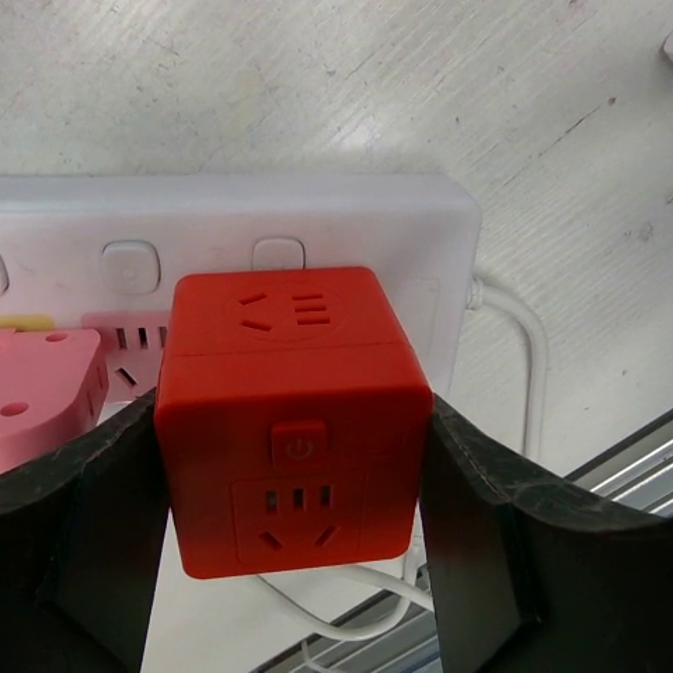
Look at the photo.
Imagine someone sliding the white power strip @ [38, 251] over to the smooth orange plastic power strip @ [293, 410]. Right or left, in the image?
Right.
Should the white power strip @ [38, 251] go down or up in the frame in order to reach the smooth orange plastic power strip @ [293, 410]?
Down.
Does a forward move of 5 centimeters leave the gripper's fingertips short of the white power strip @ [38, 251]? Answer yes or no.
No.
